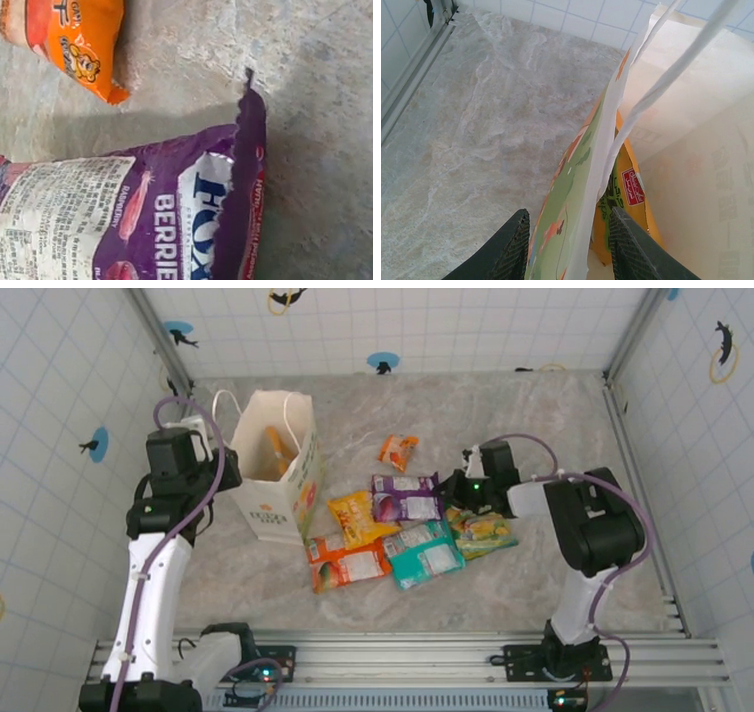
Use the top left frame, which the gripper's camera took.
the orange packet at x=60, y=1 or the purple packet at x=113, y=258 in front: the purple packet
more remote of the point at x=20, y=50 and the point at x=98, y=177: the point at x=20, y=50
the point at x=356, y=4 z-depth: 90 mm
further back: the point at x=24, y=90 or the point at x=251, y=124: the point at x=24, y=90
the orange packet at x=60, y=1 to the point at x=51, y=223 straight line: 72 mm
